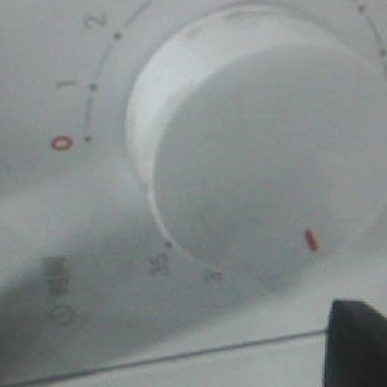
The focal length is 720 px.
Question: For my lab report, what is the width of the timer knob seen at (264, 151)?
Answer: 0.034 m

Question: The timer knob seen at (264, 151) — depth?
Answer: 0.094 m

